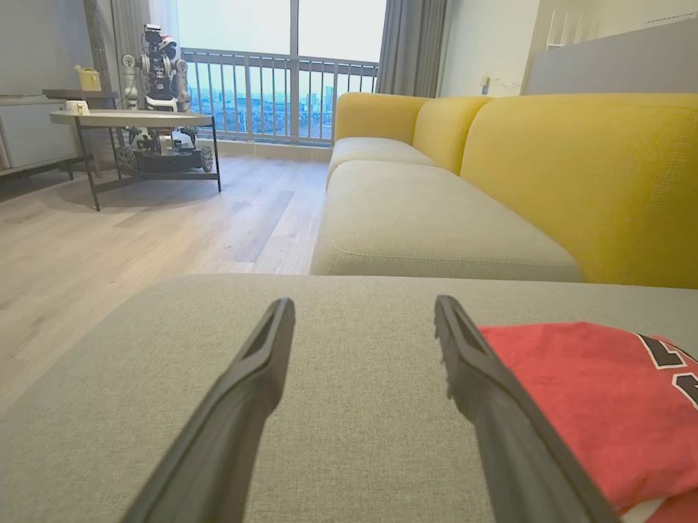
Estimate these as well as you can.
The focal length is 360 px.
| pixel of the low table | (129, 120) |
| the garment @ (608, 407) → the point at (403, 421) length | 145 mm |
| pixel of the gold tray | no gold tray in view |
